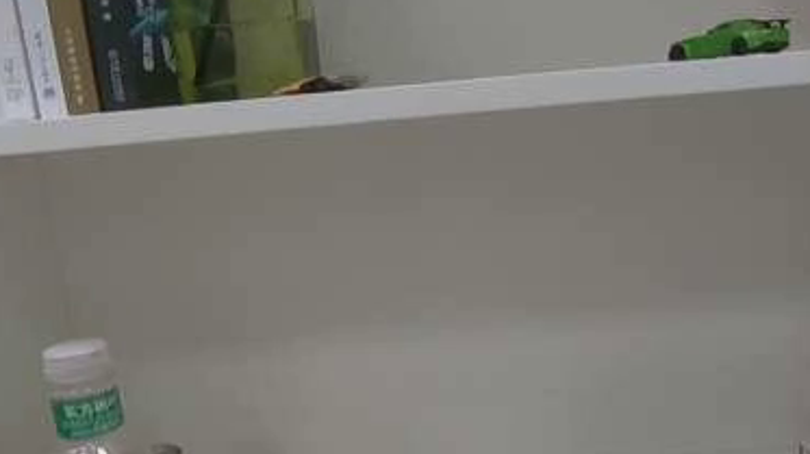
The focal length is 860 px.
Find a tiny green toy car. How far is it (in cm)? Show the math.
Position in the image: (741, 35)
Opposite edges: (675, 44), (789, 33)
Span in pixels = √((789 − 675)² + (44 − 33)²) = 115 px
Real span ≈ 7.4 cm
Distance = focal length × real span / span in pixels = 860 × 7.4 / 115 = 55.3 cm
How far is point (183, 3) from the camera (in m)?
0.568
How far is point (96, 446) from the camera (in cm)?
54.5
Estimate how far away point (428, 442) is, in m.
0.774
